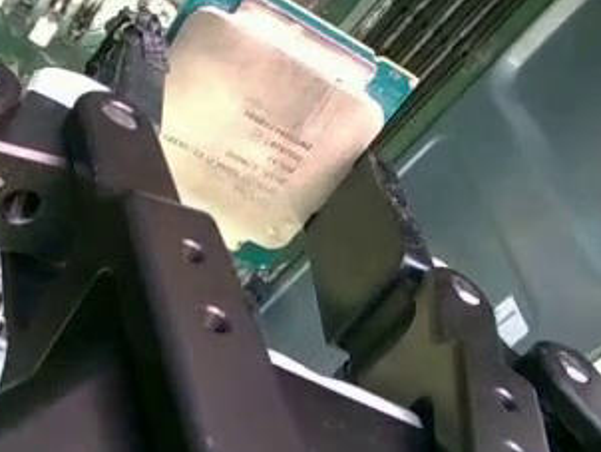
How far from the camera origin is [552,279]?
0.24 metres

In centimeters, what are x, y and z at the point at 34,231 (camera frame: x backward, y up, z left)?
(-10.5, -0.1, 3.7)

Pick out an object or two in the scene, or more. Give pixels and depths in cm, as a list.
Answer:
- cpu [273, 132]: 15.1 cm

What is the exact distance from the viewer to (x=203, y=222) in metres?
0.10

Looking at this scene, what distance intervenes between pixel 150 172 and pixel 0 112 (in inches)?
0.83

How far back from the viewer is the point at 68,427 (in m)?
0.07

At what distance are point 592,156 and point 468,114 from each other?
0.07 meters

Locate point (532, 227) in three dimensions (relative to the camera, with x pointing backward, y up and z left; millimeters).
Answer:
(-255, 0, -70)

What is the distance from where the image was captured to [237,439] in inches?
2.70

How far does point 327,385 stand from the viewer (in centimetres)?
9.6

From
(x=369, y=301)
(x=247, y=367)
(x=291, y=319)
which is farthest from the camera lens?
(x=291, y=319)

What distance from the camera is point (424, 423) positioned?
101mm

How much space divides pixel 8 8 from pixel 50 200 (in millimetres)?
190

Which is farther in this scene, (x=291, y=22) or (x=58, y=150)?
(x=291, y=22)

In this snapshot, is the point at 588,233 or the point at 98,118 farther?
the point at 588,233

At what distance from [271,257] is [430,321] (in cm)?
5.9

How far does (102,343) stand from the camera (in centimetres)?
8.1

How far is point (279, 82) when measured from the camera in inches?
5.72
